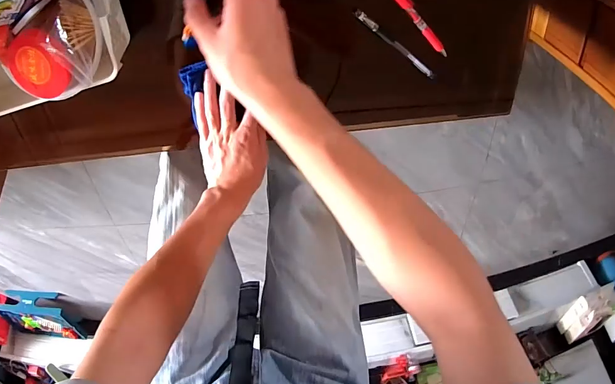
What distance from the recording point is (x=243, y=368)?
1.479ft

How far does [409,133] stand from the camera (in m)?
1.283

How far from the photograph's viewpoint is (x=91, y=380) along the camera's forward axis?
25.9 centimetres

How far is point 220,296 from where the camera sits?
0.585 metres

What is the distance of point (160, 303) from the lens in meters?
0.349

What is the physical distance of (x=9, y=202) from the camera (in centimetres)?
140.6

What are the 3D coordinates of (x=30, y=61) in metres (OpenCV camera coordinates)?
(-0.290, -0.124, 0.311)

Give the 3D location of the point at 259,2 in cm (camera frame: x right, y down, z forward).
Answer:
(-4.1, -15.8, 29.6)

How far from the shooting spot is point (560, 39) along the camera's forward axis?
843 mm

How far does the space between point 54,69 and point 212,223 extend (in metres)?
0.256

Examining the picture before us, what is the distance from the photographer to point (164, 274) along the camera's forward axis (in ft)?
1.191

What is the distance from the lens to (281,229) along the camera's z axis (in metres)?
0.666

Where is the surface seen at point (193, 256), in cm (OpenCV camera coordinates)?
(-12.5, 7.3, 41.2)
